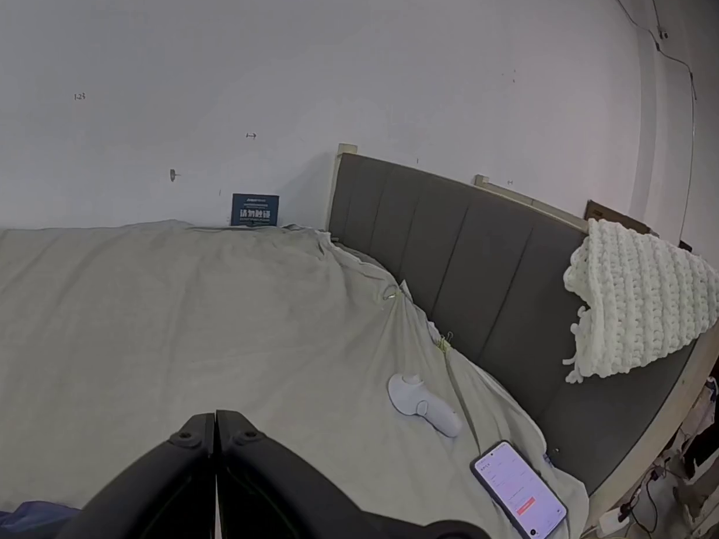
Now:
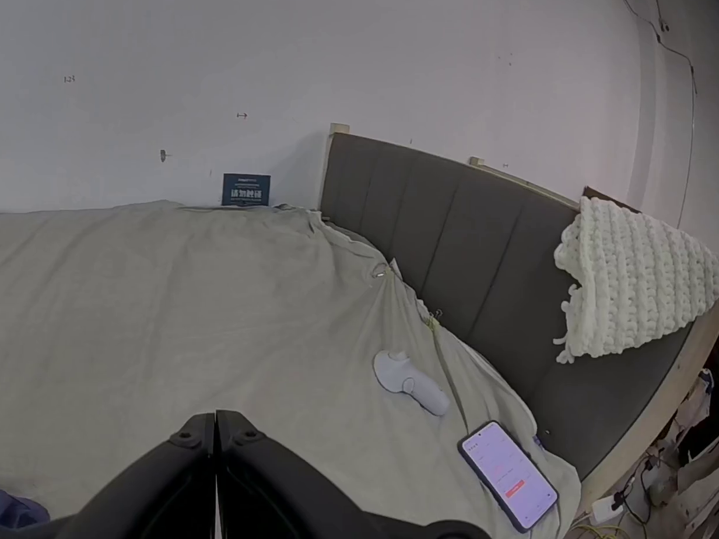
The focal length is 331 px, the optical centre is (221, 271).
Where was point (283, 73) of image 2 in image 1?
[292, 94]
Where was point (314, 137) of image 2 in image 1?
[322, 157]
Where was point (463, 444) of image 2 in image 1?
[475, 465]
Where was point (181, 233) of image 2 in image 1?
[191, 253]
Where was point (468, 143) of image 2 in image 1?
[473, 162]
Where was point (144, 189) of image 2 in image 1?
[153, 208]
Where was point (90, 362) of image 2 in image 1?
[105, 385]
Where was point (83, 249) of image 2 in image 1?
[94, 268]
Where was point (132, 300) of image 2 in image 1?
[145, 323]
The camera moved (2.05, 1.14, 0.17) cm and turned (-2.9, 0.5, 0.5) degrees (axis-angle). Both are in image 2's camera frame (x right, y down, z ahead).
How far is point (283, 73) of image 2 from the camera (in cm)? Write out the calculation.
In image 1: (292, 94)
Lens distortion: too large to triangulate
Depth ≈ 102.7 cm
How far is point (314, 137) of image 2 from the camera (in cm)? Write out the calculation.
In image 1: (322, 157)
Lens distortion: too large to triangulate
Depth ≈ 114.8 cm
